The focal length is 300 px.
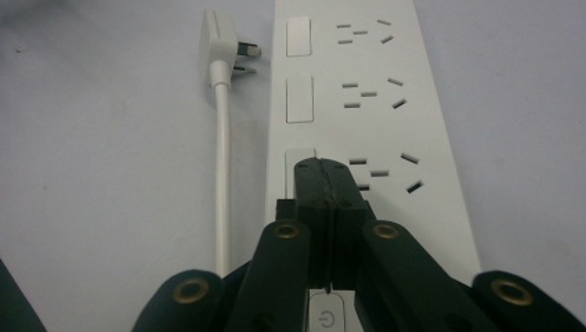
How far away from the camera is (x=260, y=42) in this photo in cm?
21.0

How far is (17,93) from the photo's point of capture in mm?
213

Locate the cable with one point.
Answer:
[223, 180]

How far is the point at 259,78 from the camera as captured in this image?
196mm

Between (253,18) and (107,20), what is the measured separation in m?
0.121

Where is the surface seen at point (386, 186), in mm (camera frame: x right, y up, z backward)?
(41, -9, -133)

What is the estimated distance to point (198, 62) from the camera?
207mm

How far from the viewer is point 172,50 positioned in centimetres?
21.5

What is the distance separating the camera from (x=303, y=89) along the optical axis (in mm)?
157

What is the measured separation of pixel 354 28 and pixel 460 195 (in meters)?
0.108

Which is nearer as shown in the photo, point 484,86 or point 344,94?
point 344,94

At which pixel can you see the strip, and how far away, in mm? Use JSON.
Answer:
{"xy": [373, 118], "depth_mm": 147}

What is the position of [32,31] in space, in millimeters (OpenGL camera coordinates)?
(-209, 108, -241)

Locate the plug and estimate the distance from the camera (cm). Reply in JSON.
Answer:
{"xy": [219, 42], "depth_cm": 16.4}

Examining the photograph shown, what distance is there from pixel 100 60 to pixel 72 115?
0.049 metres

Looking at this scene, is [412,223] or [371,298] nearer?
[371,298]

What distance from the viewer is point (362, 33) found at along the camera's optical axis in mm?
172

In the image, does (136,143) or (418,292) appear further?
(136,143)

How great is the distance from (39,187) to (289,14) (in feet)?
0.602

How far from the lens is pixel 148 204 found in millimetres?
167
